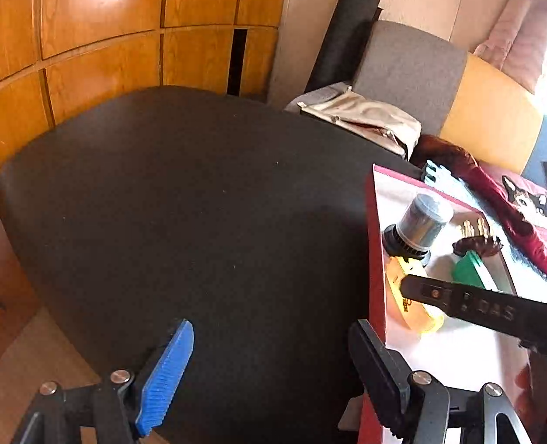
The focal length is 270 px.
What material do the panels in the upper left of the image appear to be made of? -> Varnished wood
Check whether the distance from the camera to the point at column 268, row 88 exceeds 0.5 metres. Format: JSON -> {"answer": true}
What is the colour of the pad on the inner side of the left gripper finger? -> Blue
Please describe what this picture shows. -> A gripper is positioned over a dark table, at the right of which a red-edged white tray holds several small objects, with wooden panelling and cushioned seating in the background.
